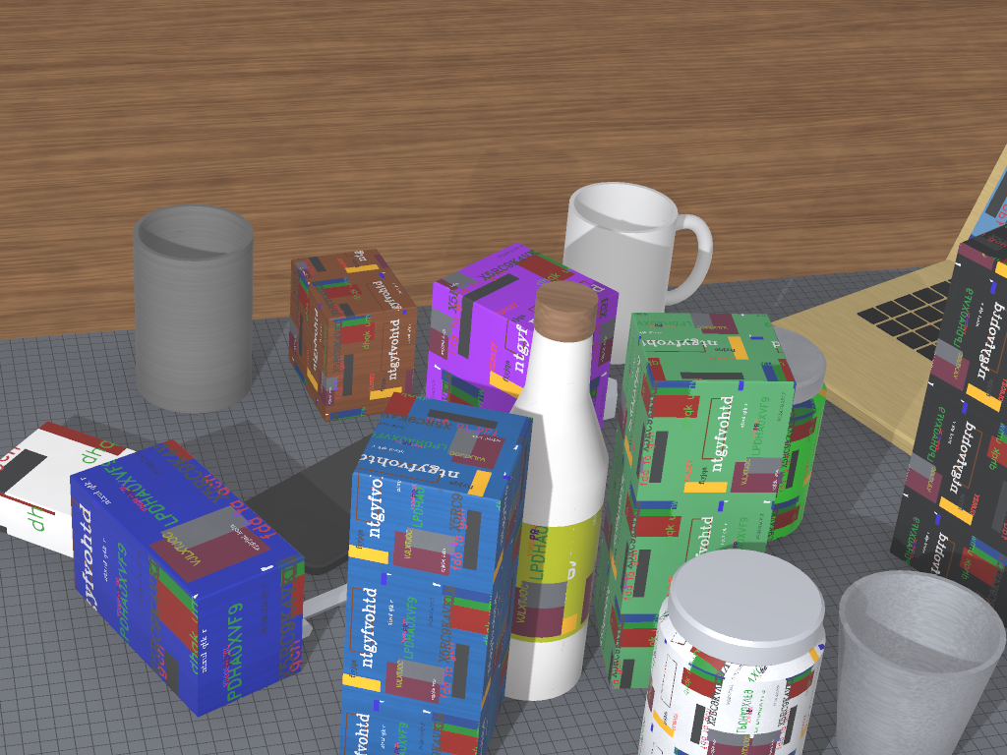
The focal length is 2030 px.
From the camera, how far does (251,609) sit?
103.1cm

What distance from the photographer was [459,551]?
0.937 m

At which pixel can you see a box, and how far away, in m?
(432, 577), 0.949 m

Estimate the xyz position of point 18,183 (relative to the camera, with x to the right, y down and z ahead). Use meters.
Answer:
(-0.743, -0.297, 3.104)

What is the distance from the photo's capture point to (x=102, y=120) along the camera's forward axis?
3310 millimetres

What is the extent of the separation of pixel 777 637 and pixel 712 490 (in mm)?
101

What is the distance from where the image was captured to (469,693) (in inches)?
38.60

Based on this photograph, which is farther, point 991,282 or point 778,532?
point 778,532

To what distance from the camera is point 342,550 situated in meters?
1.159

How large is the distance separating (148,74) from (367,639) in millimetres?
2635

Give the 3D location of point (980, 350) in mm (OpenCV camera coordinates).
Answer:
(261, -15, 1110)

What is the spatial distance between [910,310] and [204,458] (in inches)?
20.47

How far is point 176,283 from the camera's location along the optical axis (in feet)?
4.029

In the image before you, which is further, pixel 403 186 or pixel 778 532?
pixel 403 186

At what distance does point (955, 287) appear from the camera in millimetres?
1110

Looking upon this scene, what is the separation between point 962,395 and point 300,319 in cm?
42.4

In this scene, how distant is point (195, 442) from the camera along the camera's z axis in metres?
1.251

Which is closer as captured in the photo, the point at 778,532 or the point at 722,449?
the point at 722,449
